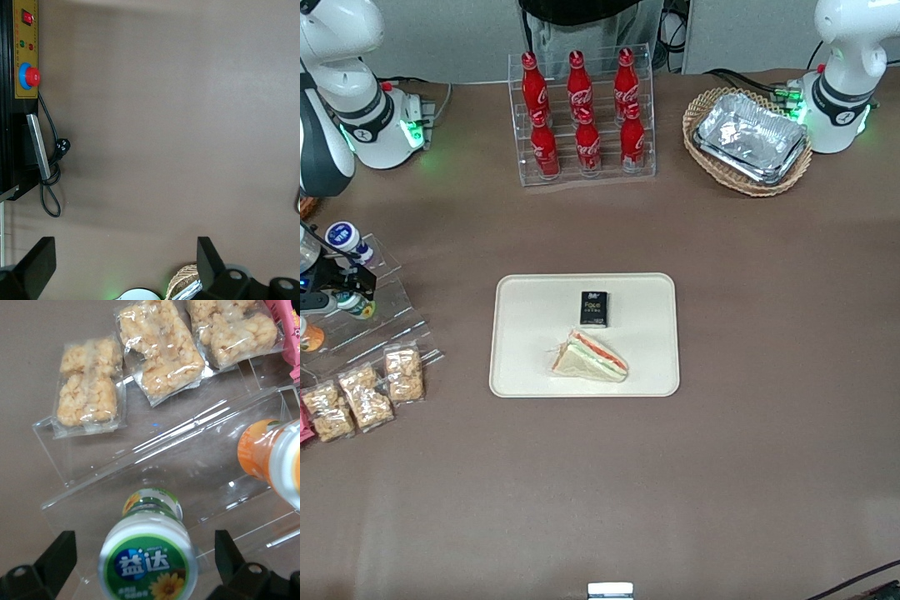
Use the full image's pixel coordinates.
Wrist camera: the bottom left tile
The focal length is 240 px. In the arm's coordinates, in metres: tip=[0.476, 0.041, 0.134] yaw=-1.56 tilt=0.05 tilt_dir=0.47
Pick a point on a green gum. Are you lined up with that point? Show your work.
Green gum: at (148, 559)
Where the gripper would land: (147, 533)
Gap right in the picture ≈ 0.003 m
Gap up in the picture ≈ -0.002 m
Picture right, in the arm's axes = (cos(yaw), sin(yaw)) = (cos(-1.56), sin(-1.56)) = (0.011, -1.000)
Picture up, in the arm's axes = (-sin(yaw), cos(yaw)) = (1.000, 0.011)
Move = gap right × picture right + gap up × picture up = 0.003 × (0.011, -1.000) + (-0.002) × (1.000, 0.011) = (-0.002, -0.003) m
Goal = tip + move = (0.476, 0.041) + (-0.002, -0.003) = (0.474, 0.038) m
Length of the move = √((-0.002)² + (-0.003)²) = 0.004 m
Lined up (within 0.02 m)? 0.004 < 0.02, so yes
